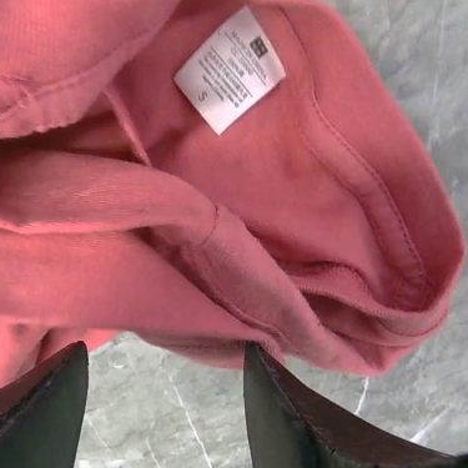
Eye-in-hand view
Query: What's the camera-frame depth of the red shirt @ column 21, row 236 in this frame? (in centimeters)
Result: I'd say 12.9 cm.
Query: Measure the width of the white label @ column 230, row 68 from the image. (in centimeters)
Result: The white label @ column 230, row 68: about 3.2 cm.
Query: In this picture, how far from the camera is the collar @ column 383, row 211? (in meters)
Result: The camera is 0.168 m from the collar @ column 383, row 211.
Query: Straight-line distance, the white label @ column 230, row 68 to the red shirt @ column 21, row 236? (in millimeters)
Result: Approximately 87 mm.
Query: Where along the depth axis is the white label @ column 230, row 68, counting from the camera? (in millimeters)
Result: Estimated at 158 mm.
